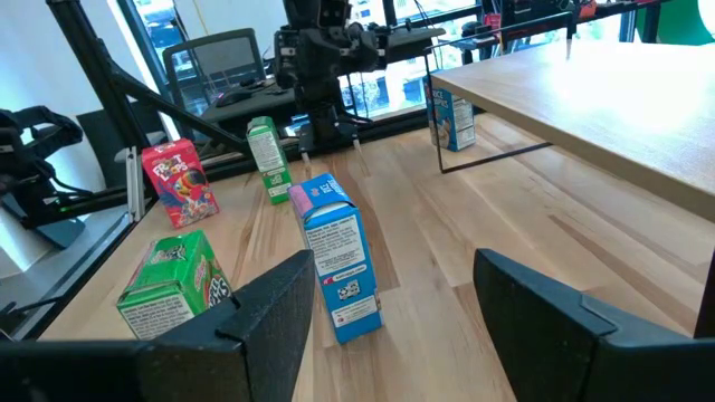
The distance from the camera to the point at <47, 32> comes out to 2.922 m.
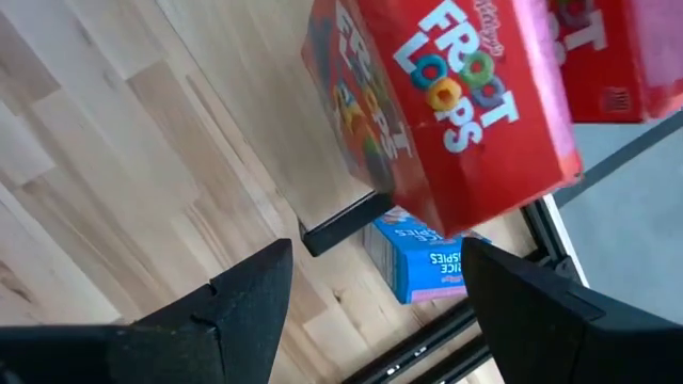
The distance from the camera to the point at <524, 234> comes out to 0.404 m.
